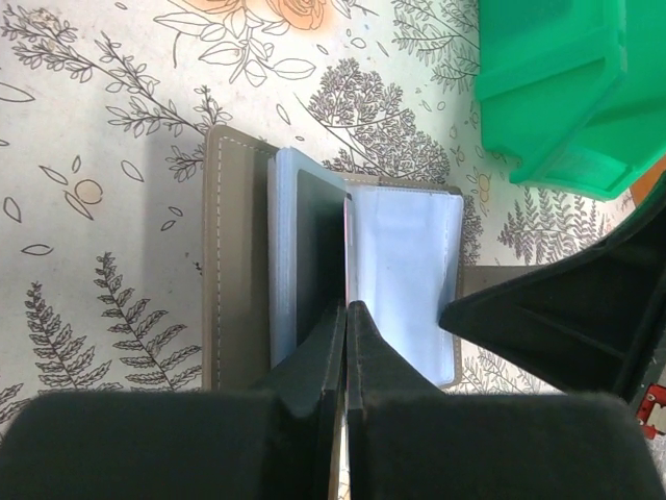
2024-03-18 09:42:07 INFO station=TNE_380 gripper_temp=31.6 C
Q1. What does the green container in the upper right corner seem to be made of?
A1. Glossy moulded plastic

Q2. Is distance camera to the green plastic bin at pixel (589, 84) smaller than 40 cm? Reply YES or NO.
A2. YES.

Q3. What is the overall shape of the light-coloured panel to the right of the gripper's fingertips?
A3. Rectangular

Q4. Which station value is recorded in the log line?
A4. The station recorded in the log line is TNE_380.

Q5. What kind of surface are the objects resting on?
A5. They are resting on a pale surface printed with line drawings of leaves, ferns and flowers.

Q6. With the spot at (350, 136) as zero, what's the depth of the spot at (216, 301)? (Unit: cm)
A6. -8.2 cm.

